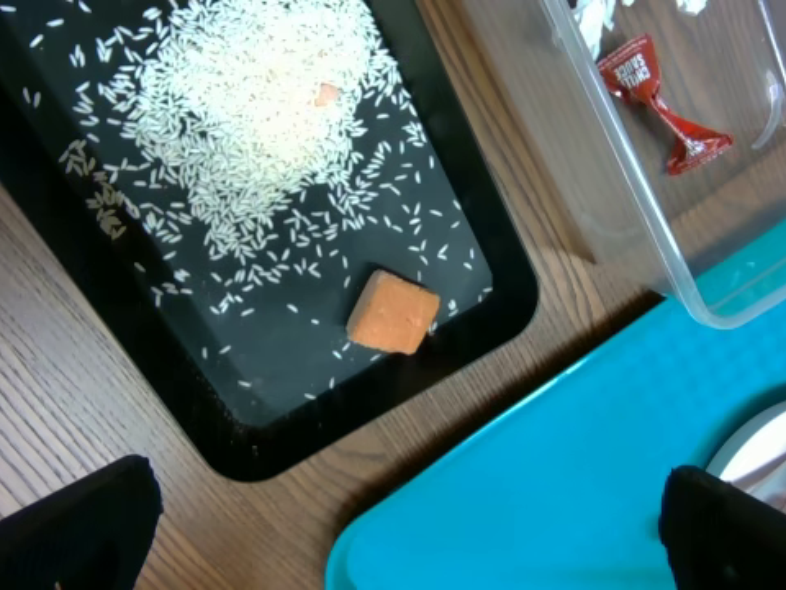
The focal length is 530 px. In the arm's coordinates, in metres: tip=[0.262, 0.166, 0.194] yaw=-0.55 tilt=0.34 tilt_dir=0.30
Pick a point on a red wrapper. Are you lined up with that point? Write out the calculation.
Red wrapper: pixel (629, 68)
Where the gripper would land: (324, 285)
Gap right in the picture ≈ 0.159 m
Gap up in the picture ≈ 0.116 m
Picture right, in the arm's axes = (cos(yaw), sin(yaw)) = (cos(-0.55), sin(-0.55)) = (0.853, -0.523)
Picture up, in the arm's axes = (-sin(yaw), cos(yaw)) = (0.523, 0.853)
Move = gap right * picture right + gap up * picture up = 0.159 * (0.853, -0.523) + 0.116 * (0.523, 0.853) = (0.196, 0.016) m
Goal = tip + move = (0.262, 0.166) + (0.196, 0.016) = (0.458, 0.182) m
Length of the move = sqrt(0.196^2 + 0.016^2) = 0.197 m
Lined up (within 0.02 m)? 0.197 >= 0.02, so no
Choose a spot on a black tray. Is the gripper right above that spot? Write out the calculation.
Black tray: pixel (266, 400)
Where the gripper would land: (324, 285)
Gap right in the picture ≈ -0.034 m
Gap up in the picture ≈ -0.064 m
Picture right, in the arm's axes = (cos(yaw), sin(yaw)) = (cos(-0.55), sin(-0.55)) = (0.853, -0.523)
Picture up, in the arm's axes = (-sin(yaw), cos(yaw)) = (0.523, 0.853)
Move = gap right * picture right + gap up * picture up = -0.034 * (0.853, -0.523) + (-0.064) * (0.523, 0.853) = (-0.062, -0.037) m
Goal = tip + move = (0.262, 0.166) + (-0.062, -0.037) = (0.200, 0.129) m
Length of the move = sqrt((-0.062)^2 + (-0.037)^2) = 0.072 m
Lined up (within 0.02 m)? 0.072 >= 0.02, so no
